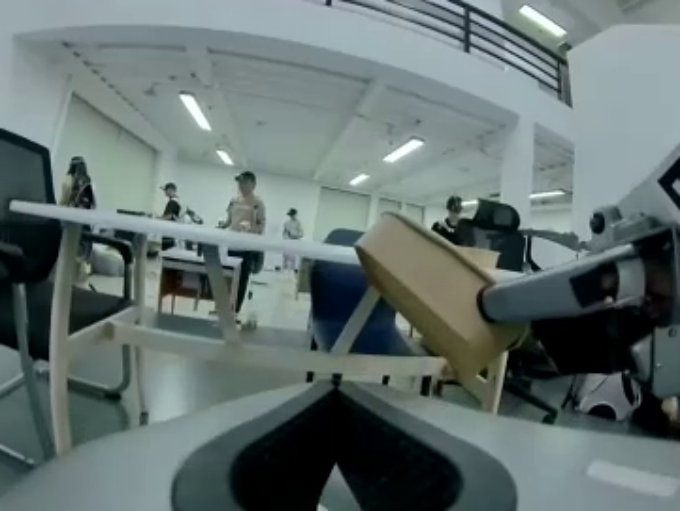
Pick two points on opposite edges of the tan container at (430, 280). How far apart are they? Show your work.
True size ~ 13.8 cm
Edges: (378, 222), (500, 354)
Size in pixels = sqrt((500 - 378)**2 + (354 - 222)**2) = 180 px
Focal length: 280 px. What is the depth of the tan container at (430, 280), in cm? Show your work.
Depth = focal length * true size / size in pixels = 280 * 13.8 / 180 = 21.5 cm
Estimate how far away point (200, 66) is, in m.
2.662
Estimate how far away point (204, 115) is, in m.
3.627
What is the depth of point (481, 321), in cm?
17.3
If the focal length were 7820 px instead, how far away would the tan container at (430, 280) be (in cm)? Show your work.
Depth = focal length * true size / size in pixels = 7820 * 13.8 / 180 = 599.5 cm
